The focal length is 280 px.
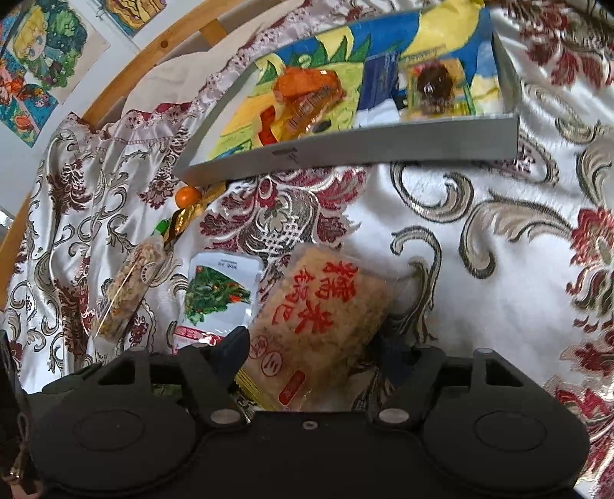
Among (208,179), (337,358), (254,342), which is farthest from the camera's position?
(208,179)

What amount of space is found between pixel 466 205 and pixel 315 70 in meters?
0.18

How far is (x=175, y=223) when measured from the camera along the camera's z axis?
311mm

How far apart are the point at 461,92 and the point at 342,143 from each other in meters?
0.10

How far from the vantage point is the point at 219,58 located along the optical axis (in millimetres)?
455

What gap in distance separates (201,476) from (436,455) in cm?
4.3

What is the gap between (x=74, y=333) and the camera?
11.81 inches

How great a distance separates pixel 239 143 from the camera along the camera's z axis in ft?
1.04

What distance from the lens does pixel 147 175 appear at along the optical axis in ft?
1.53

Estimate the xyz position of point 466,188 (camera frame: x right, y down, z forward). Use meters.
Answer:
(0.098, -0.048, 0.158)

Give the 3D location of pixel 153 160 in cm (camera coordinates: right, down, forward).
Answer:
(-31.7, -20.9, 48.8)

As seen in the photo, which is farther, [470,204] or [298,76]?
[298,76]

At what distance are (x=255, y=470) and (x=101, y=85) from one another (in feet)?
3.00

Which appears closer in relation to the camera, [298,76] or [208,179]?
[298,76]

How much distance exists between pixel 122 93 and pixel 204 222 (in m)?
0.61

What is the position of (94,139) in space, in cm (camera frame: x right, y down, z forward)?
(-51.3, -29.7, 48.8)

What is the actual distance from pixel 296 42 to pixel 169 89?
346 millimetres

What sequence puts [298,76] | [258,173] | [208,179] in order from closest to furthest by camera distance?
1. [298,76]
2. [258,173]
3. [208,179]

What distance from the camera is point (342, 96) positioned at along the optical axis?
24.4cm

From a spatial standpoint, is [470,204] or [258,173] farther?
[258,173]

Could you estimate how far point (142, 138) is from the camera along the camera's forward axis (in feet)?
1.57

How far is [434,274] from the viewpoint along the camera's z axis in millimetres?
148

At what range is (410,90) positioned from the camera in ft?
0.63
